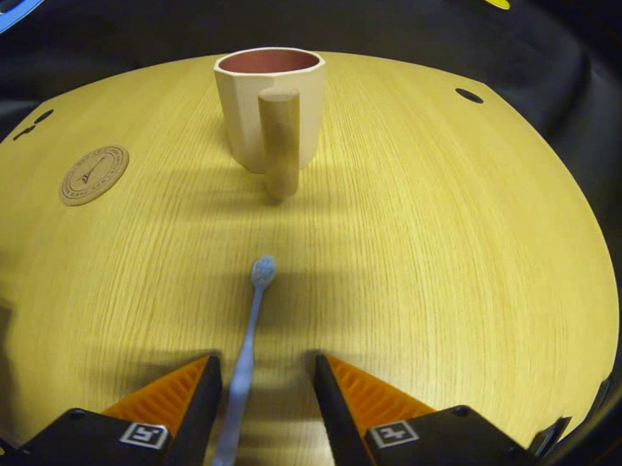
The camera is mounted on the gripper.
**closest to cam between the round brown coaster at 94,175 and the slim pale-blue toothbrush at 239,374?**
The round brown coaster at 94,175 and the slim pale-blue toothbrush at 239,374 differ in depth, and the closer of them is the slim pale-blue toothbrush.

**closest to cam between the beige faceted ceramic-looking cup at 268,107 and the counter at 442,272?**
The beige faceted ceramic-looking cup at 268,107 and the counter at 442,272 differ in depth, and the closer of them is the beige faceted ceramic-looking cup.

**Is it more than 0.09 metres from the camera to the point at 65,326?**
yes

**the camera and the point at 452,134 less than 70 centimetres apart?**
yes

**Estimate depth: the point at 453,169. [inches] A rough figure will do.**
The point at 453,169 is at a depth of 10 inches.

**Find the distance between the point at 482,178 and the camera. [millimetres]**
The distance between the lens and the point at 482,178 is 248 millimetres.

